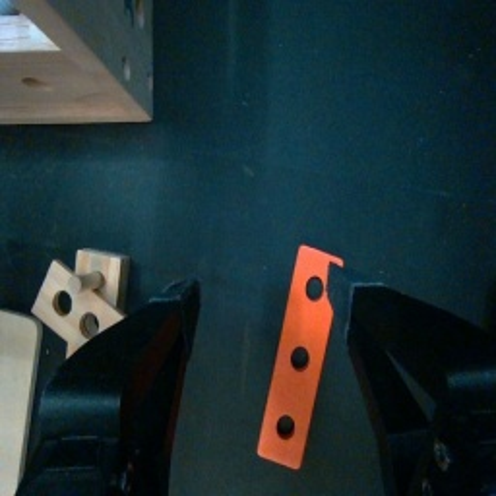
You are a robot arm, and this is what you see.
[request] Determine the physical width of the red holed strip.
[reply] 3.0 centimetres
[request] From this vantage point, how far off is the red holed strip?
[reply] 19.7 centimetres
